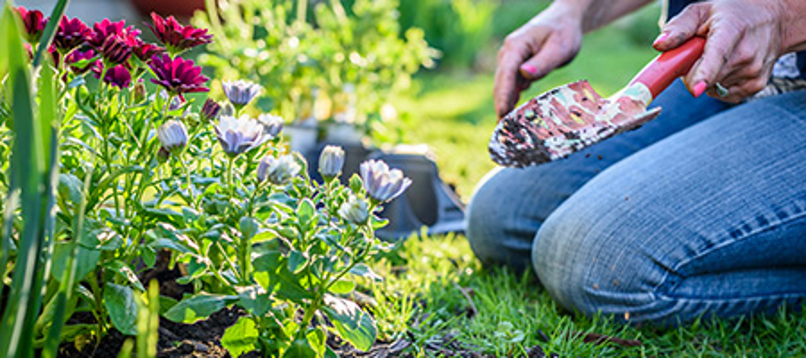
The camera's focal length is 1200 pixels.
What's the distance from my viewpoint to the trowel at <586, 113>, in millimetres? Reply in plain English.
The depth of the trowel at <586, 113> is 1219 millimetres.
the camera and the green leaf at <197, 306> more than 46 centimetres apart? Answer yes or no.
Yes
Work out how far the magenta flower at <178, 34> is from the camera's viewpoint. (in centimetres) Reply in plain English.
In camera coordinates, the magenta flower at <178, 34> has a depth of 107.4 centimetres.
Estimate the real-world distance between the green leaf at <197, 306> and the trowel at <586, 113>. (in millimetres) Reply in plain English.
The segment joining the green leaf at <197, 306> and the trowel at <586, 113> has a length of 440 millimetres.
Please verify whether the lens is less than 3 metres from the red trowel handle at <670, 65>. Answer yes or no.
Yes
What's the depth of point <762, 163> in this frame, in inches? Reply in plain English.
The distance between the lens and point <762, 163> is 52.4 inches.
